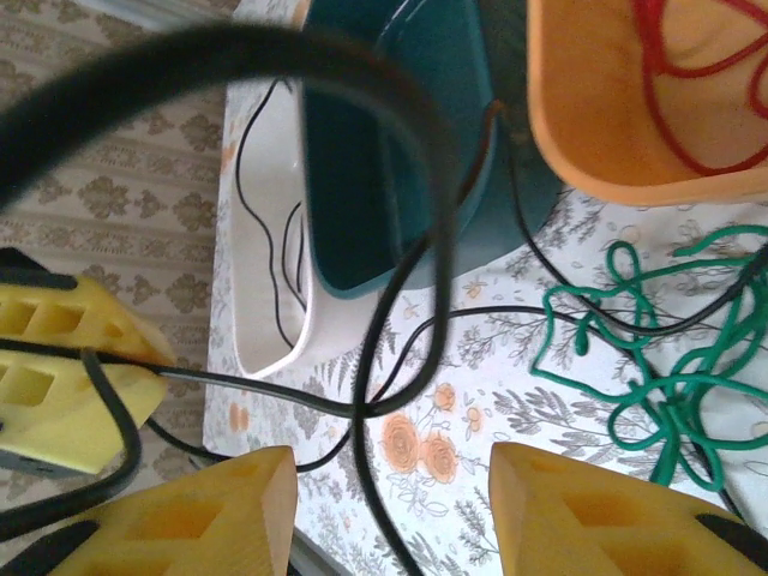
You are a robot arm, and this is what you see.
**Question:** After spinning the image half a turn, is the white tray at pixel (255, 288) on the right-hand side? Answer in JSON.
**Answer:** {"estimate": "yes"}

**Question:** To slide the white tray at pixel (255, 288) to the horizontal centre of the photo, which way should it move, right or left? Answer in JSON.
**Answer:** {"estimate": "right"}

